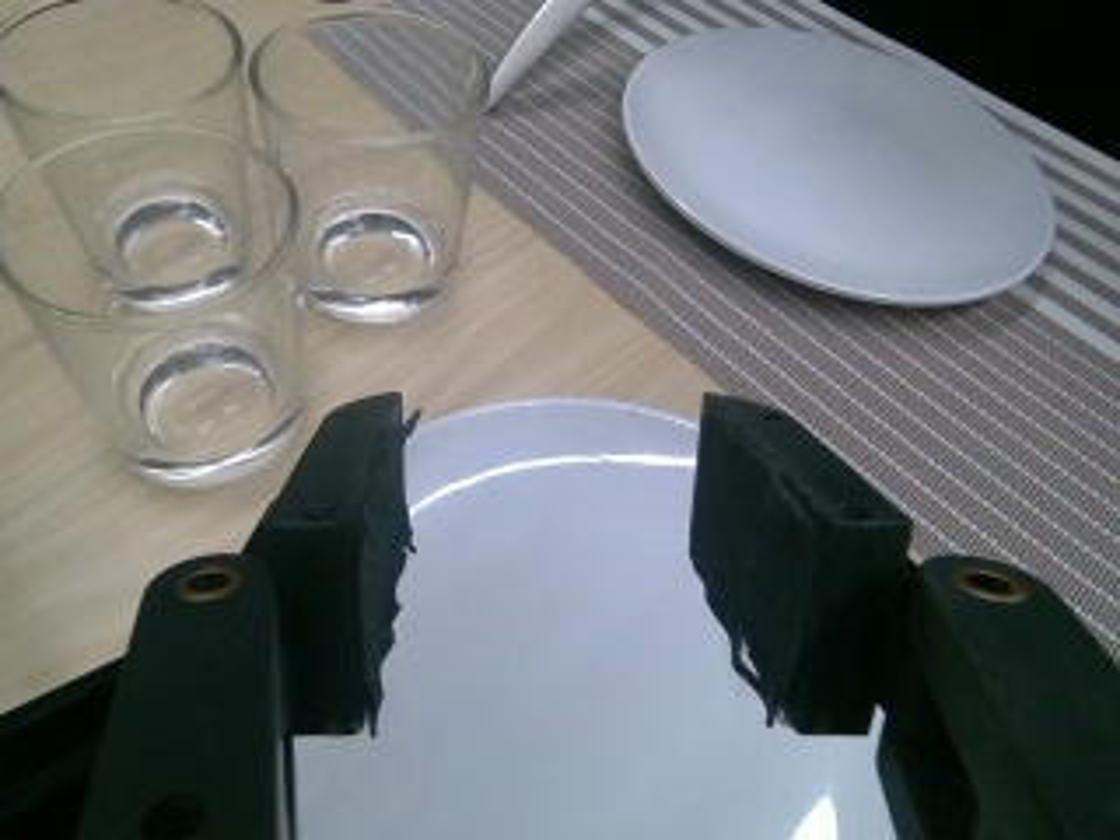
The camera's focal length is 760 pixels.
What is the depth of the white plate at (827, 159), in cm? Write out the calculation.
True span ≈ 20.0 cm
Edge pixels: (633, 73), (1041, 259)
Apparent span = √((1041 − 633)² + (259 − 73)²) = 448 px
Distance = focal length × true span ÷ apparent span = 760 × 20.0 ÷ 448 = 33.9 cm
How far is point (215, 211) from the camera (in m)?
0.225
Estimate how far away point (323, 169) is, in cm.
22.6
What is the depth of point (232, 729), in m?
0.054
